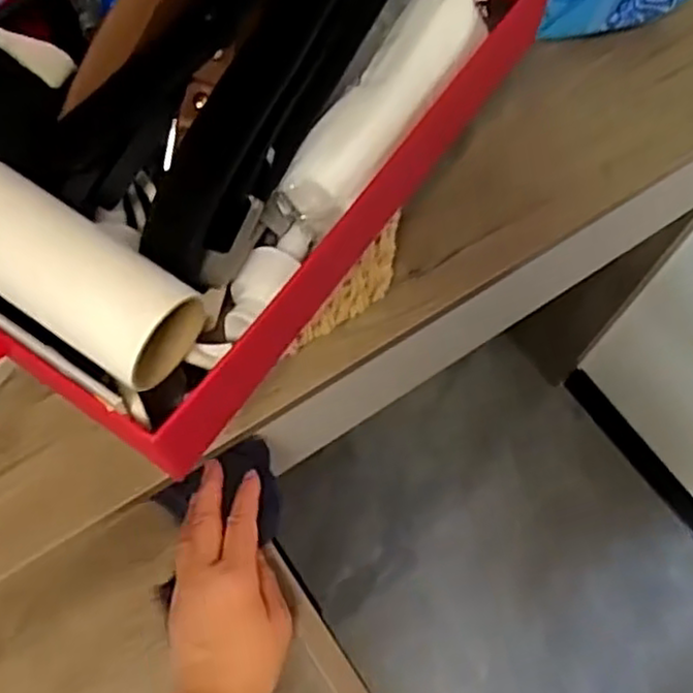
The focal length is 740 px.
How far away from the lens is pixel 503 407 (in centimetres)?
122.3

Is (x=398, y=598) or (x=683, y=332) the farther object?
(x=398, y=598)

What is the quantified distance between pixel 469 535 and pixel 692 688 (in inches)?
14.73

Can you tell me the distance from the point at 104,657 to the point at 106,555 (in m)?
0.076

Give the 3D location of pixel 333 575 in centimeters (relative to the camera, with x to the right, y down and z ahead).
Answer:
(-2.0, 34.1, 109.0)

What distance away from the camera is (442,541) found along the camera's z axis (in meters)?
1.140

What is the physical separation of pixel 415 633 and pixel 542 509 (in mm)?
278

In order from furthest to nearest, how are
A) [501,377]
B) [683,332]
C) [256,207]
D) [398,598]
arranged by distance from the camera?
[501,377] > [398,598] > [683,332] > [256,207]

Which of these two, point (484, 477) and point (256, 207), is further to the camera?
point (484, 477)

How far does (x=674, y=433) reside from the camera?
1.077 m

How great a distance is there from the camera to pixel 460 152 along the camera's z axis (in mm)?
538

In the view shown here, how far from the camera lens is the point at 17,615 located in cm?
54.1

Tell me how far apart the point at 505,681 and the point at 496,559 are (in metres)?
0.173

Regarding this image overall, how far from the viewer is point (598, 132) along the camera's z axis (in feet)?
1.822

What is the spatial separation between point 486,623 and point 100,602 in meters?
0.704

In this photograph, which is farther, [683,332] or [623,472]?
[623,472]

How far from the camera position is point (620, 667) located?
1072 millimetres

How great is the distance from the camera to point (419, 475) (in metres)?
1.170

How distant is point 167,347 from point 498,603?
0.954 m

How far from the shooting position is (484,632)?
3.579 feet

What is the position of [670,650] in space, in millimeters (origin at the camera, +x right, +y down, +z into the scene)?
(473, 443, 1078)

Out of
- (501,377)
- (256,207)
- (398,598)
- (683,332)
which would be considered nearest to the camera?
(256,207)

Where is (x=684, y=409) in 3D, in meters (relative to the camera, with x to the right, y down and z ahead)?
(0.469, 0.088, 1.040)
